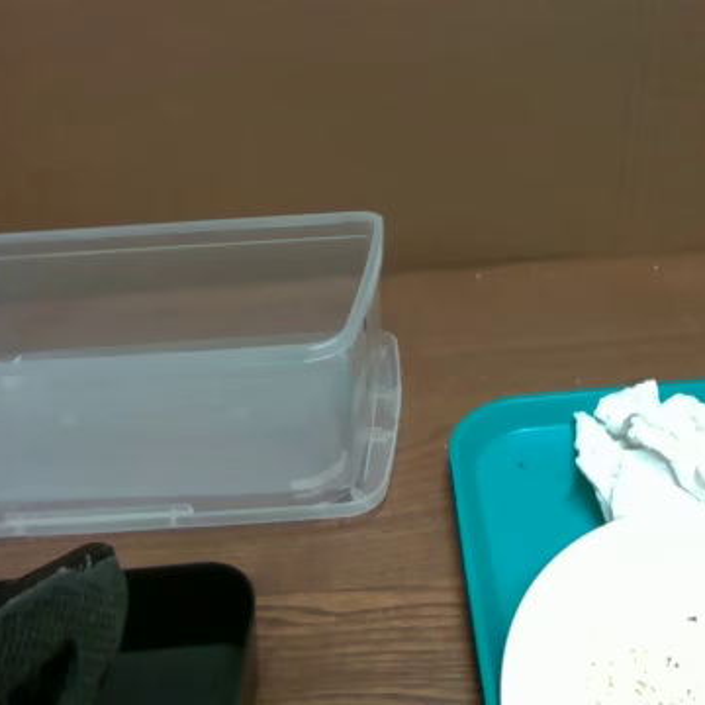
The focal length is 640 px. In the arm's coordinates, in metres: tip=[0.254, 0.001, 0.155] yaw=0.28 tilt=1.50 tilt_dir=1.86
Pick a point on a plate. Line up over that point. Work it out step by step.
Plate: pixel (662, 627)
Going straight down, the gripper lands: below the picture
Offset right in the picture ≈ 0.084 m
Offset up in the picture ≈ 0.100 m
Picture right, in the arm's axes = (cos(yaw), sin(yaw)) = (cos(0.28), sin(0.28)) = (0.961, 0.276)
Picture up, in the arm's axes = (-sin(yaw), cos(yaw)) = (-0.276, 0.961)
Move = offset right · picture right + offset up · picture up = 0.084 · (0.961, 0.276) + 0.100 · (-0.276, 0.961) = (0.053, 0.119) m
New position = tip + move = (0.254, 0.001) + (0.053, 0.119) = (0.307, 0.120) m
Distance to move = √(0.053² + 0.119²) = 0.130 m
Lined up already (within 0.02 m)? 0.130 ≥ 0.02, so no
